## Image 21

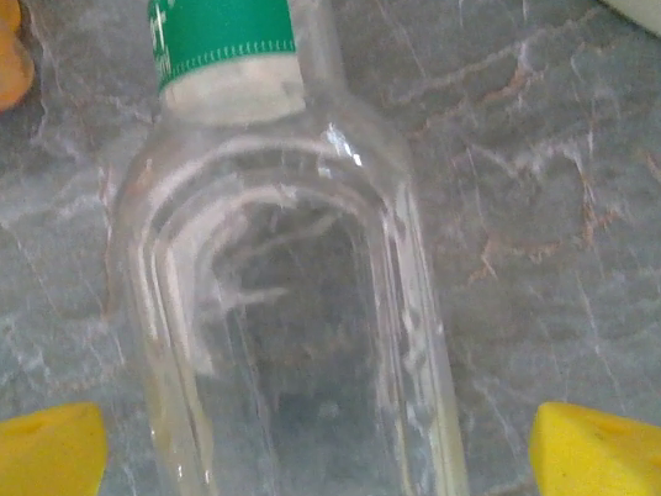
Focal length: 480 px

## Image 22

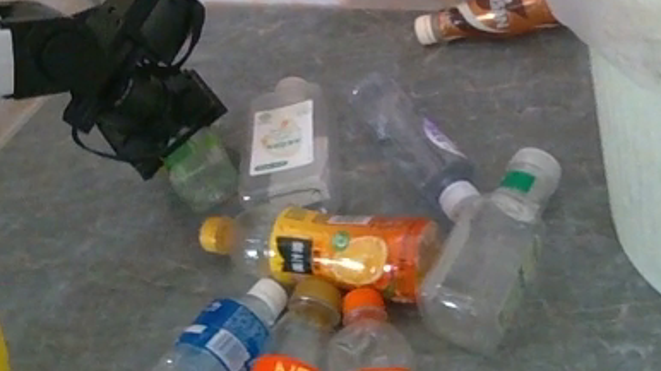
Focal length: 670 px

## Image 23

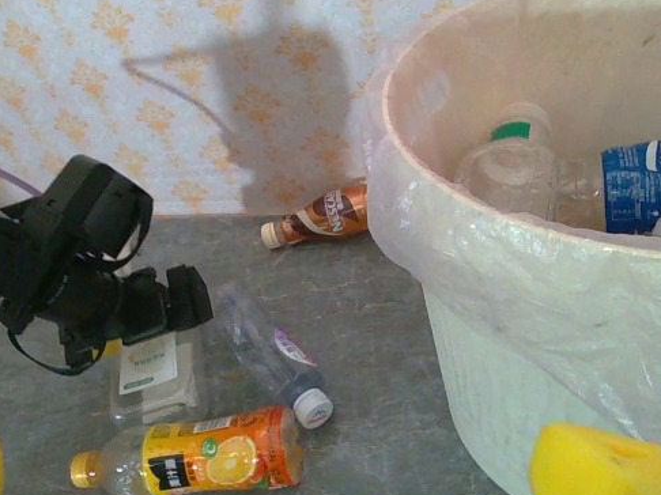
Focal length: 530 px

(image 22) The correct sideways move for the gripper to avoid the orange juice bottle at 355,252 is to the left.
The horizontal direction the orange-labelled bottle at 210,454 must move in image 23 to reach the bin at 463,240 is right.
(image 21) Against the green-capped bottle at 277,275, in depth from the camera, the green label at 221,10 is closer.
